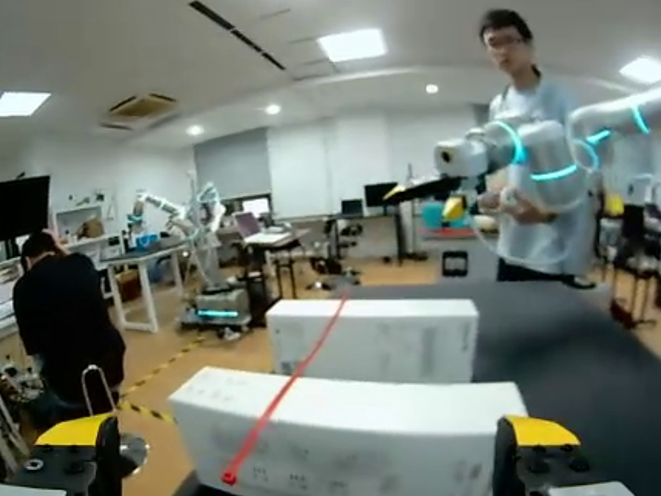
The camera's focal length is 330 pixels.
depth of point <380, 377>
Reply in plain English.
Roughly 1.3 feet from the viewpoint.
How far into the scene is point <295, 81>, counting from the camera? Reply in plain English.
About 12.2 feet.
What is the distance between the camera and point <474, 156>? Reply in plain English.
1.8 feet or so.
